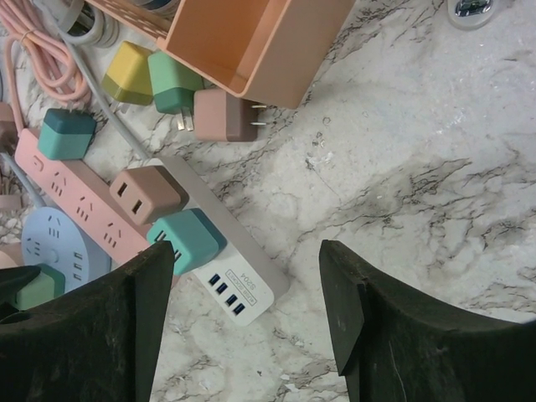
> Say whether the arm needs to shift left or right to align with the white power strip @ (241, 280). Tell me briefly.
The white power strip @ (241, 280)? left.
